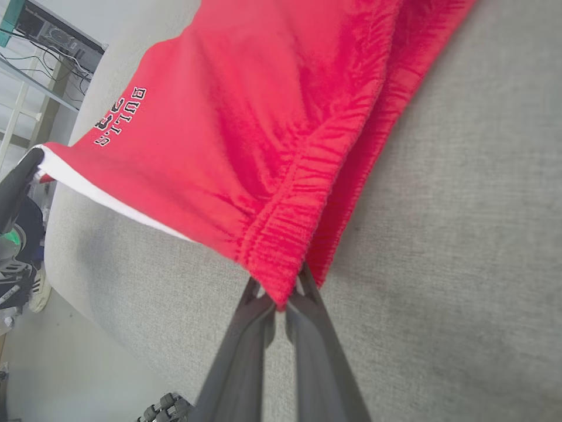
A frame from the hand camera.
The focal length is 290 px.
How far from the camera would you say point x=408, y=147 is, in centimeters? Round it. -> Its depth is about 13 cm.
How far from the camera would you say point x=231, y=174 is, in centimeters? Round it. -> Its depth is about 15 cm.
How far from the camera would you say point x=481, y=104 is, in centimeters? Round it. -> Its depth is about 12 cm.
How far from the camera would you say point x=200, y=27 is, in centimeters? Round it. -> Its depth is about 21 cm.
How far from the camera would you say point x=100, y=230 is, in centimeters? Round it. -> Its depth is about 31 cm.
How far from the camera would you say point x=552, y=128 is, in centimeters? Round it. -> Its depth is about 10 cm.
